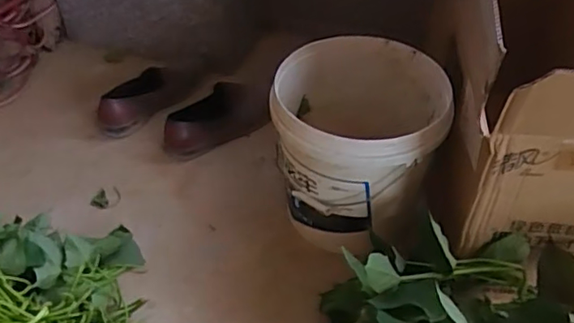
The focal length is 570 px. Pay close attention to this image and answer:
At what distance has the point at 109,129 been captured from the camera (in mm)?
1093

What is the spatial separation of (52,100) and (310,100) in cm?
59.6

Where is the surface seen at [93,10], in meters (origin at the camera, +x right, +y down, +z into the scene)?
(-0.431, -0.335, 1.265)

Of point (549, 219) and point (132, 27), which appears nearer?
point (549, 219)

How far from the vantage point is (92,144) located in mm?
1104

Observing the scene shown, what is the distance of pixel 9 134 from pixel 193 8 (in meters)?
0.450

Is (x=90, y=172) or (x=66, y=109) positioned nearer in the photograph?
(x=90, y=172)

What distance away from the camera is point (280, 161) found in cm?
87.0

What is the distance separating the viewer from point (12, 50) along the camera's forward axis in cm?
128.5

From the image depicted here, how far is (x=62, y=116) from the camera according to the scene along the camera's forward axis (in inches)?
45.84

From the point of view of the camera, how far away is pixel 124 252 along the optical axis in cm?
89.5

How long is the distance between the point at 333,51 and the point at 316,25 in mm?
384

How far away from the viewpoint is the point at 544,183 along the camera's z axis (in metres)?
0.660

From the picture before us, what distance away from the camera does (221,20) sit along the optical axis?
1.224 m

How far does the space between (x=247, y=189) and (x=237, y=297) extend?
232mm

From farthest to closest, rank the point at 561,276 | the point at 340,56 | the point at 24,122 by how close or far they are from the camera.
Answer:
the point at 24,122 > the point at 340,56 > the point at 561,276

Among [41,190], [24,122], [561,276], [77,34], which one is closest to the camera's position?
[561,276]

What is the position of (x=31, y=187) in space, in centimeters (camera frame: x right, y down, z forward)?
(-45.5, 4.7, 100.8)

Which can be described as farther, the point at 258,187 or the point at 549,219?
the point at 258,187

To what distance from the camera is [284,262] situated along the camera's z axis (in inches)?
35.73

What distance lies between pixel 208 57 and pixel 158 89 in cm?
15.6

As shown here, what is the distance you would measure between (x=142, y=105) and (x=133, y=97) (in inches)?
0.92

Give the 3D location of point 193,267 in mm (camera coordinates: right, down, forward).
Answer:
(-150, 169, 907)
